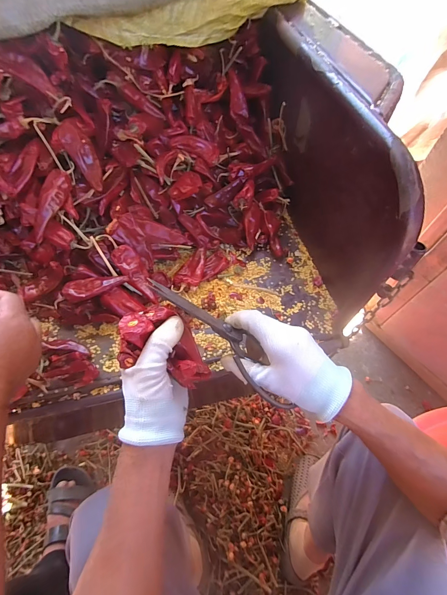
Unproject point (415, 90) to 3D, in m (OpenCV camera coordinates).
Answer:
(0.529, -0.568, 0.815)

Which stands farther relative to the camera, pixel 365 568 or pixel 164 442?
pixel 365 568

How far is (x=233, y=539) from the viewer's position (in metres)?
0.580

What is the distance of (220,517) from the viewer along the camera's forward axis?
1.966 feet

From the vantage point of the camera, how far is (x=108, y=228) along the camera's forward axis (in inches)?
15.78

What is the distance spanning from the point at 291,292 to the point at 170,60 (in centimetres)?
38.0

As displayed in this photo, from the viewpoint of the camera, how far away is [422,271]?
67.5cm

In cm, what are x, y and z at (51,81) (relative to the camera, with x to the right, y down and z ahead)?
(-21.6, -27.1, 37.6)

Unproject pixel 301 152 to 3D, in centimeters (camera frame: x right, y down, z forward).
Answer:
(12.1, -22.3, 45.4)

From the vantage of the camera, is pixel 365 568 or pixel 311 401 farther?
pixel 365 568

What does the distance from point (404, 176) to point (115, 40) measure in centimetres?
38.9

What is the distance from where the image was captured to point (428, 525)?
1.098 ft

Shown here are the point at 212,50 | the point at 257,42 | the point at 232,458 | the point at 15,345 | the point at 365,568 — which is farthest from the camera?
the point at 232,458

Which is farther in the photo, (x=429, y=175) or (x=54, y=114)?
(x=429, y=175)

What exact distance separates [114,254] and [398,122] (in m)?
0.902

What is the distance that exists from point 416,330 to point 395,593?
0.584m

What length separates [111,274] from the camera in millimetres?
409

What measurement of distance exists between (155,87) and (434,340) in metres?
0.814

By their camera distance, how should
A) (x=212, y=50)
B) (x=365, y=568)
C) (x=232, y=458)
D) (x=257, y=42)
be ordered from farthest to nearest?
(x=232, y=458)
(x=257, y=42)
(x=212, y=50)
(x=365, y=568)

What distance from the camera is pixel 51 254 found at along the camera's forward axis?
412 millimetres

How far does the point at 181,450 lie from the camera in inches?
27.18

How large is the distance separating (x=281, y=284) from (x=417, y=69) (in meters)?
0.801

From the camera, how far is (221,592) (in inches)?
21.86
